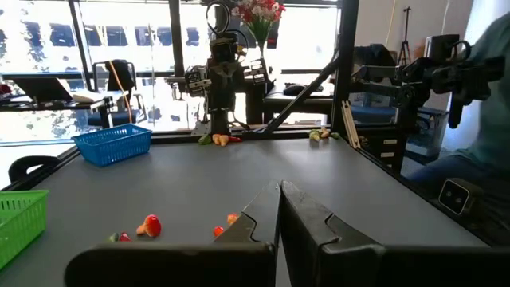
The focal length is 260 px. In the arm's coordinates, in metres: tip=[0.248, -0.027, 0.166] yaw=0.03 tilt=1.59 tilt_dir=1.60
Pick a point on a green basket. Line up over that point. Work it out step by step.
Green basket: pixel (25, 215)
Where the gripper would land: below the picture
Offset right in the picture: about -0.308 m
Offset up in the picture: about 0.182 m
Picture right, in the arm's axes = (cos(yaw), sin(yaw)) = (cos(0.03), sin(0.03)) = (1.000, 0.030)
Picture up, in the arm's axes = (-sin(yaw), cos(yaw)) = (-0.030, 1.000)
Move = offset right * picture right + offset up * picture up = -0.308 * (1.000, 0.030) + 0.182 * (-0.030, 1.000) = (-0.313, 0.173) m
New position = tip + move = (0.248, -0.027) + (-0.313, 0.173) = (-0.065, 0.146) m
Length of the move = sqrt((-0.313)^2 + 0.173^2) = 0.358 m
Lined up before moving (within 0.02 m)? 0.358 >= 0.02, so no
